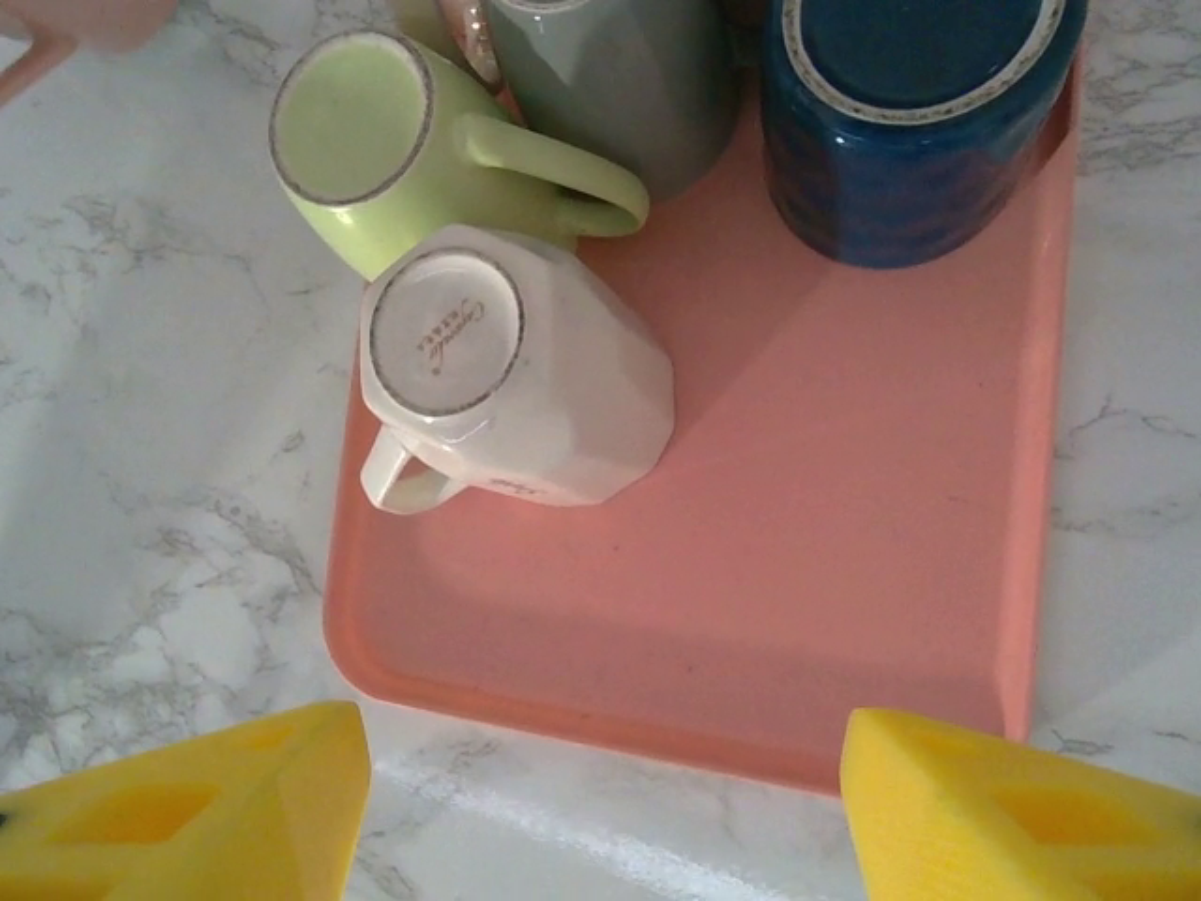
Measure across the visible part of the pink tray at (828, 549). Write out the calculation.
True size ≈ 23.0 cm
Opposite edges: (669, 759), (719, 166)
Size in the image = √((719 − 669)² + (759 − 166)²) = 595 px
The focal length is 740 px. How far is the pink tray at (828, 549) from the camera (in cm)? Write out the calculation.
Distance = focal length × true size ÷ size in the image = 740 × 23.0 ÷ 595 = 28.6 cm
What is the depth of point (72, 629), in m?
0.367
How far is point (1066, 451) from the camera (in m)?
0.252
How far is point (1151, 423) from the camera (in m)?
0.246
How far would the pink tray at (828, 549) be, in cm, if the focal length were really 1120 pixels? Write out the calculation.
Distance = focal length × true size ÷ size in the image = 1120 × 23.0 ÷ 595 = 43.3 cm
